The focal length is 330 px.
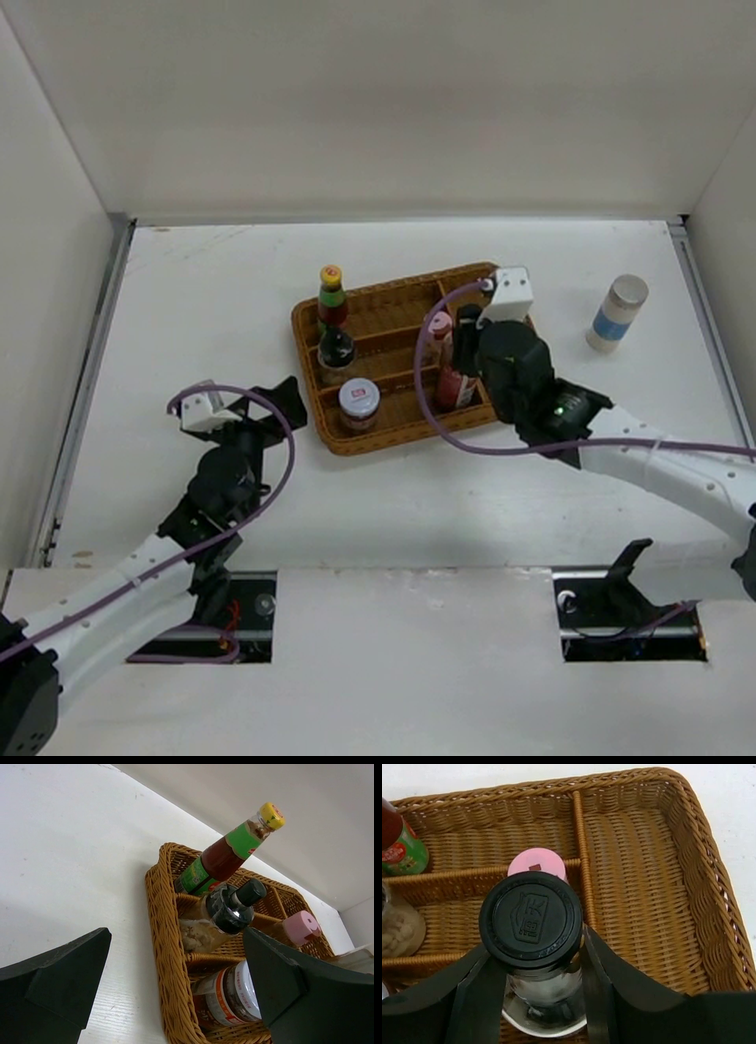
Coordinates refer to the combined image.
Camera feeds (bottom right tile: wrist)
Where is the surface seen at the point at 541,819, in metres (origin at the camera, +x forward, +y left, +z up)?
(0.402, 0.034, 0.104)

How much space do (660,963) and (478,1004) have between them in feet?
0.897

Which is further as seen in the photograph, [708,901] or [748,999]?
[708,901]

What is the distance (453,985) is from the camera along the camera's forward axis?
83 millimetres

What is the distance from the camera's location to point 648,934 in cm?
34.6

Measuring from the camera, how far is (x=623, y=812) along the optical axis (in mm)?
401

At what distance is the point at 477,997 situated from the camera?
3.43 inches

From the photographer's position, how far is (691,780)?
0.429 meters

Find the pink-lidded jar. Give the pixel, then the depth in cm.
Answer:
(537, 863), 26.3 cm

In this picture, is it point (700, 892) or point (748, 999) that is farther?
point (700, 892)

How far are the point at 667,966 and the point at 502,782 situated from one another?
0.316 metres

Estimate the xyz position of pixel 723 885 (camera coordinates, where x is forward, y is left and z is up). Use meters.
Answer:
(0.308, -0.142, 0.017)

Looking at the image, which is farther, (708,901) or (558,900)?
(708,901)

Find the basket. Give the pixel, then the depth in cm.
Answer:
(708,908), 31.9 cm

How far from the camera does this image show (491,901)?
0.359 ft

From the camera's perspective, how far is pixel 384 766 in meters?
0.467

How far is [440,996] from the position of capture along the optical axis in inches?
2.90

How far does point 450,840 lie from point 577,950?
34.5 centimetres

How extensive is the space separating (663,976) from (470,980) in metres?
0.275

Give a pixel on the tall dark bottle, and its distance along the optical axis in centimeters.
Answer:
(531, 920), 10.6 centimeters
